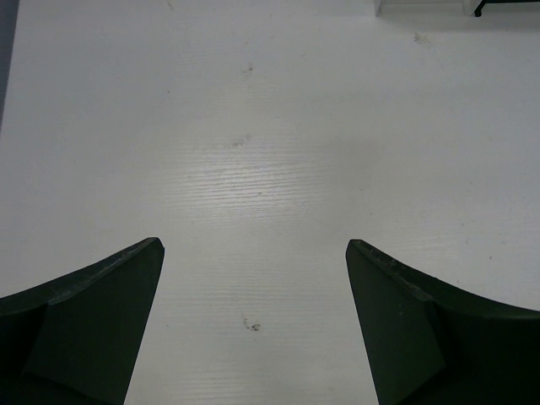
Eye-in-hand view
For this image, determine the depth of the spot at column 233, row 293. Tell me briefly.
The depth is 0.318 m.
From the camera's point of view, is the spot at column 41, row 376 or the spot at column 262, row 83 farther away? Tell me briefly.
The spot at column 262, row 83, by depth.
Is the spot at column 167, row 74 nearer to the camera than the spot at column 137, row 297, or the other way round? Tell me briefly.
The spot at column 137, row 297, I think.
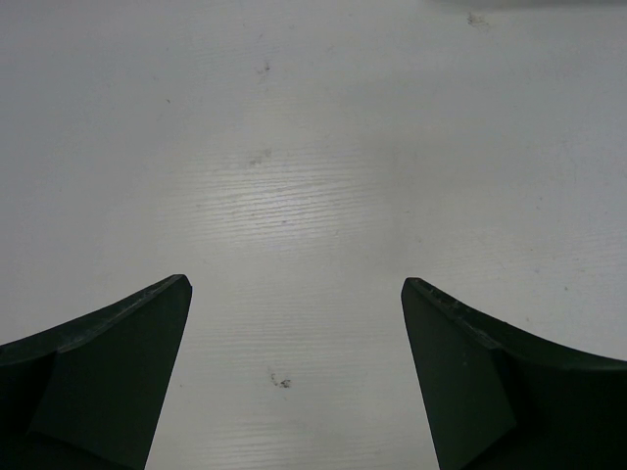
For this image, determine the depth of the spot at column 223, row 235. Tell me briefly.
The depth is 0.325 m.
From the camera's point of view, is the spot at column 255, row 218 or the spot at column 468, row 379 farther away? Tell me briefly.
The spot at column 255, row 218, by depth.
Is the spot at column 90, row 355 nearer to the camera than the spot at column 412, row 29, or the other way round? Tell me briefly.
The spot at column 90, row 355, I think.
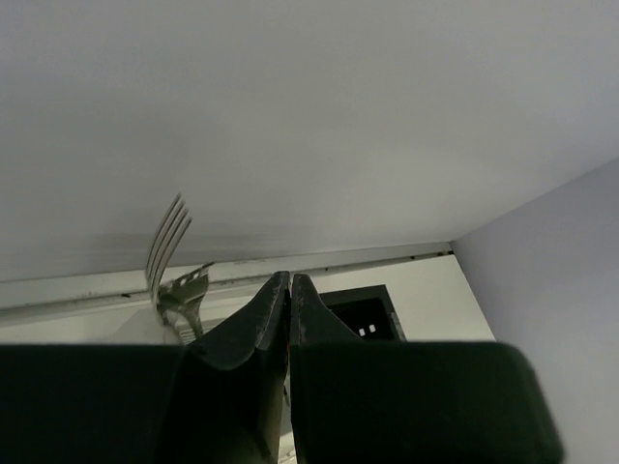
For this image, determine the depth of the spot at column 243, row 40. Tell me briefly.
The depth is 0.156 m.
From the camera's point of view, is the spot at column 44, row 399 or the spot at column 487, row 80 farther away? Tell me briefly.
The spot at column 487, row 80, by depth.
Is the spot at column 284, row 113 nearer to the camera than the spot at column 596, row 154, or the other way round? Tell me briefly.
The spot at column 284, row 113, I think.
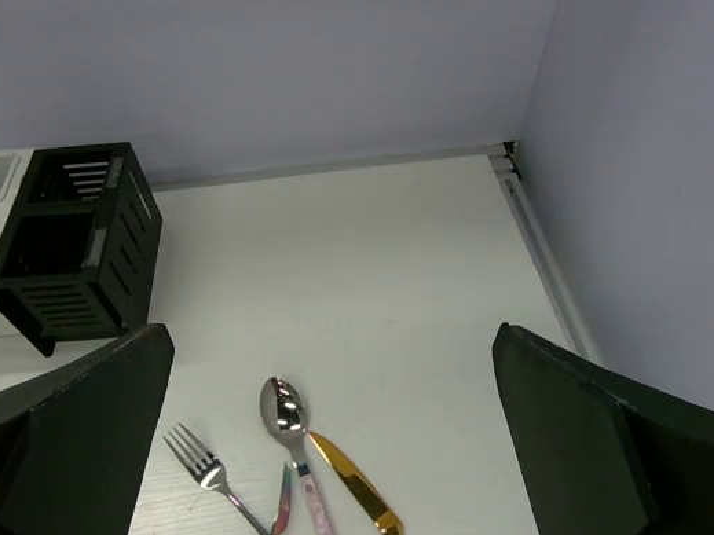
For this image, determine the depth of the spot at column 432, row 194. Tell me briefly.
The depth is 0.700 m.
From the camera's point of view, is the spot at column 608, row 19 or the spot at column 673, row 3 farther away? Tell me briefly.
The spot at column 608, row 19, by depth.
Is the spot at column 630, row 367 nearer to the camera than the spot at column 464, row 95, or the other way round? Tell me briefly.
The spot at column 630, row 367, I think.
